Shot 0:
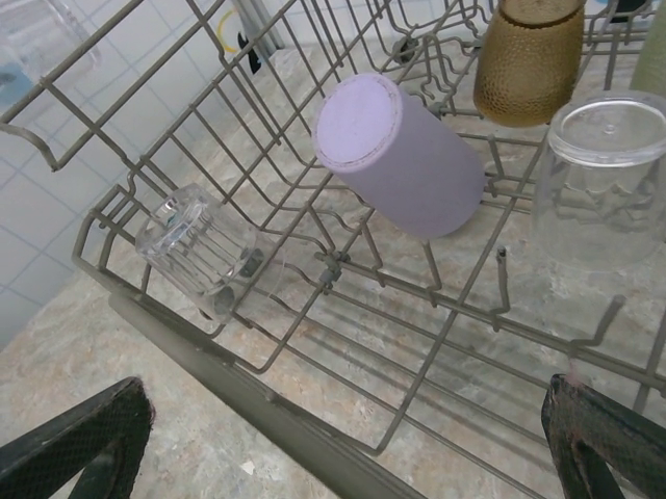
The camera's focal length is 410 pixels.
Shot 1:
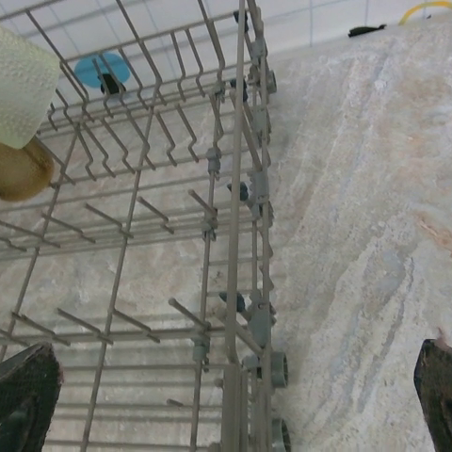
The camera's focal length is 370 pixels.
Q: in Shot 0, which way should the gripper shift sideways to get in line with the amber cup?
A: Right
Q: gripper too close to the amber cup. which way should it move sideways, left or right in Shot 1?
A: Right
